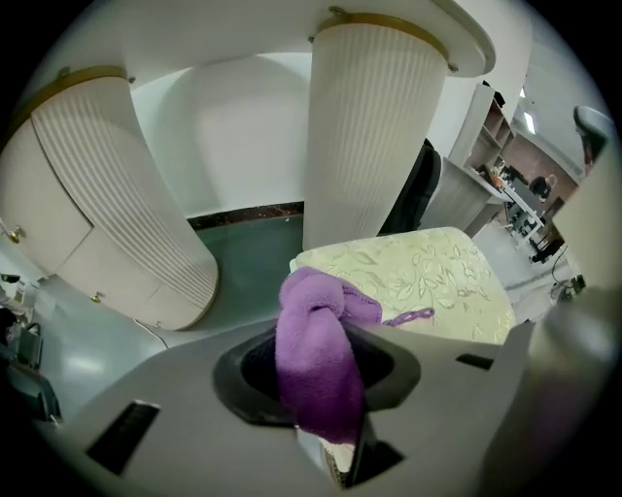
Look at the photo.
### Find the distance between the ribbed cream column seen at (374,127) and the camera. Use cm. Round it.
21 centimeters.

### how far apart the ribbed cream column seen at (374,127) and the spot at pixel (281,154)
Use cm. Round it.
49 centimeters or so.

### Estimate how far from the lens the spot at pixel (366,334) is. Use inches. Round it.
It's 3 inches away.

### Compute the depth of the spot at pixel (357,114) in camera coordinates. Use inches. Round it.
Around 8 inches.

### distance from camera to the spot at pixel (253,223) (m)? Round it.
Its depth is about 0.78 meters.

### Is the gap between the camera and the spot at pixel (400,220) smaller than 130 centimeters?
Yes

